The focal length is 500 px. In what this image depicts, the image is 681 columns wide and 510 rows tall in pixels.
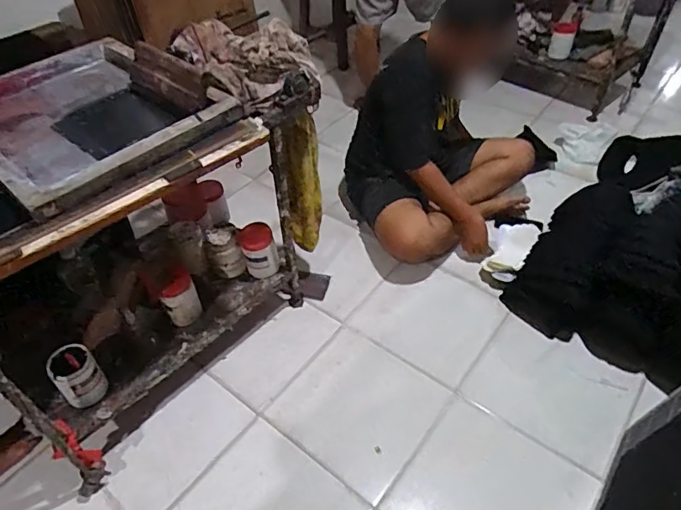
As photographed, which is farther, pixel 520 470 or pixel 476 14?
pixel 476 14

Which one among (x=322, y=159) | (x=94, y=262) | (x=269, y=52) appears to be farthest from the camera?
(x=322, y=159)

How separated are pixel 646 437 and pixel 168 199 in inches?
56.77

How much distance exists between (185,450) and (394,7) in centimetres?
208.0

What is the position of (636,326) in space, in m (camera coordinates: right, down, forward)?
(0.865, 0.211, 1.520)

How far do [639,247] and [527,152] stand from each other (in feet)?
1.948

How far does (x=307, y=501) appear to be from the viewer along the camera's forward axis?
1248mm

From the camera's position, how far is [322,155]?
83.33 inches

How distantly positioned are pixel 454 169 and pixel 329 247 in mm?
573

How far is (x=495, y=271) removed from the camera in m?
1.739

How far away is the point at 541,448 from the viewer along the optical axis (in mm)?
1339

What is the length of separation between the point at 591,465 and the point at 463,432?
1.209 feet

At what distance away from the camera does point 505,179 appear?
195.5 centimetres

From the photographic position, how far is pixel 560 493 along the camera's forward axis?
124.7cm

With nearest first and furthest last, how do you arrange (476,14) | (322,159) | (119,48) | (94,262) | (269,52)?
(269,52) → (119,48) → (94,262) → (476,14) → (322,159)

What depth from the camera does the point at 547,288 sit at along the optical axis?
5.396 feet

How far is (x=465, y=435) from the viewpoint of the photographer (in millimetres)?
1357

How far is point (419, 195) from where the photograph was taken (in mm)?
1808

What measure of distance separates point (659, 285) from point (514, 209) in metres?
0.597

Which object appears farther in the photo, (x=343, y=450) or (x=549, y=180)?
(x=549, y=180)

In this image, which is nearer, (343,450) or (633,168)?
(343,450)

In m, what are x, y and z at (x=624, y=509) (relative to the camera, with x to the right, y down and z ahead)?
(0.628, 0.566, 1.147)

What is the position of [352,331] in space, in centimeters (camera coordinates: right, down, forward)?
(3.7, 25.1, 163.0)
